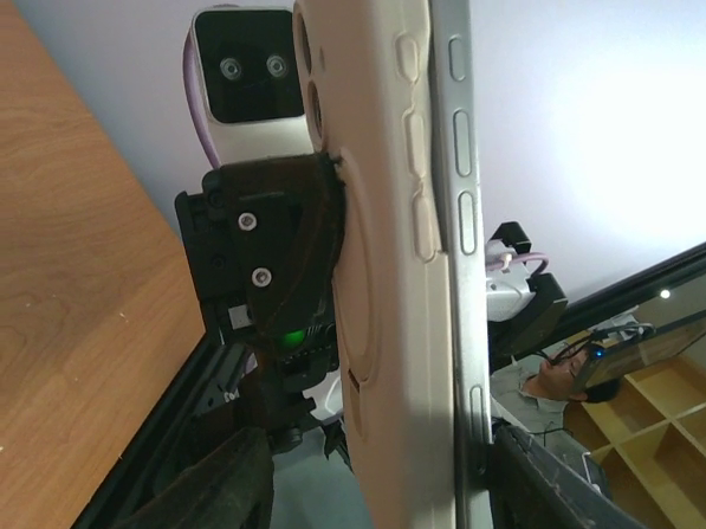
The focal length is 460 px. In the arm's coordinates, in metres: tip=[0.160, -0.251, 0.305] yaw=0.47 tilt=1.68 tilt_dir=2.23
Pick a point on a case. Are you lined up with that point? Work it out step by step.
Case: at (384, 295)
Going straight down, the gripper lands at: (381, 454)
Gap right in the image ≈ -0.029 m
Gap up in the image ≈ 0.000 m
Image right, in the arm's axes = (cos(yaw), sin(yaw)) = (cos(0.47), sin(0.47)) = (0.892, 0.453)
Image up, in the arm's axes = (-sin(yaw), cos(yaw)) = (-0.453, 0.892)
Move = gap right · image right + gap up · image up = -0.029 · (0.892, 0.453) + 0.000 · (-0.453, 0.892) = (-0.026, -0.013) m
Target = tip + move = (0.160, -0.251) + (-0.026, -0.013) = (0.134, -0.264) m
Distance to move = √((-0.026)² + (-0.013)²) = 0.029 m
Lined up (within 0.02 m)? 0.029 ≥ 0.02, so no
